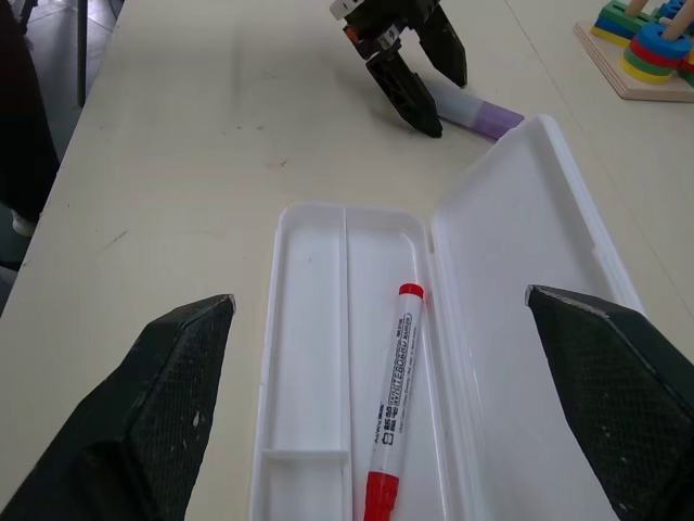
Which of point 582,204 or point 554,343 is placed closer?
point 554,343

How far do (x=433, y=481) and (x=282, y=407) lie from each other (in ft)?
0.246

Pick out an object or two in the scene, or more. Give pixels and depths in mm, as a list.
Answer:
- lavender marker (477, 110): 325 mm
- case (315, 359): 212 mm

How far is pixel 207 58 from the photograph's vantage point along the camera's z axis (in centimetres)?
33.6

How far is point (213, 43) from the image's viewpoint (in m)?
0.347

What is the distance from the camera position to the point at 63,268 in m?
0.221

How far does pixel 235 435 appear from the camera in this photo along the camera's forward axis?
0.619 ft

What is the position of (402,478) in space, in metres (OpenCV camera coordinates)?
(0.027, 0.096, 0.188)

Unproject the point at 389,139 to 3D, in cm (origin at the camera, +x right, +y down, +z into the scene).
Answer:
(3.6, -8.9, 31.3)

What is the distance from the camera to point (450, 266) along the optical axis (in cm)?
23.3

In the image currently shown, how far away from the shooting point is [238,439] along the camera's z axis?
0.188 m

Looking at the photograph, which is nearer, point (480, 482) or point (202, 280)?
point (480, 482)

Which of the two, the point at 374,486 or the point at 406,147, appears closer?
the point at 374,486

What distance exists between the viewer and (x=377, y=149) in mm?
305

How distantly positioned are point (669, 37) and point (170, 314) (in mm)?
499

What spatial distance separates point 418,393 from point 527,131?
13.4cm

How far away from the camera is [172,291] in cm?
22.2

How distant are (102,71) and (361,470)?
32.0cm
